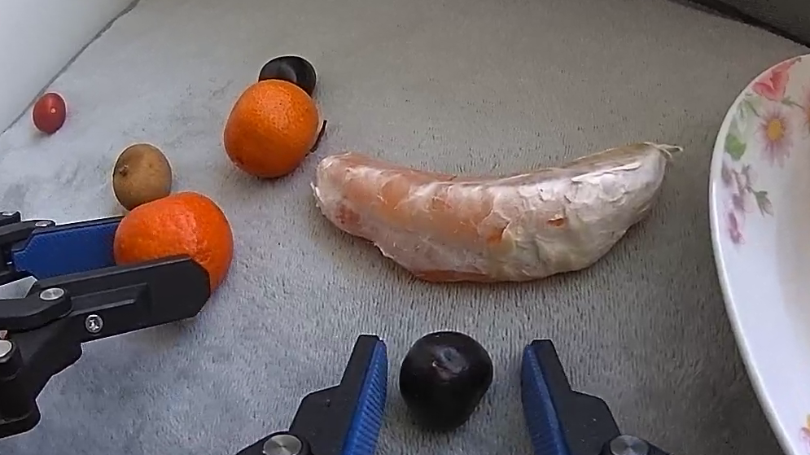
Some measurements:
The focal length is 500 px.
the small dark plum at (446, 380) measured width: 0.020 meters
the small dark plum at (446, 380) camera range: 0.109 meters
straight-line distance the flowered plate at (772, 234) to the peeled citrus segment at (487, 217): 0.078 meters
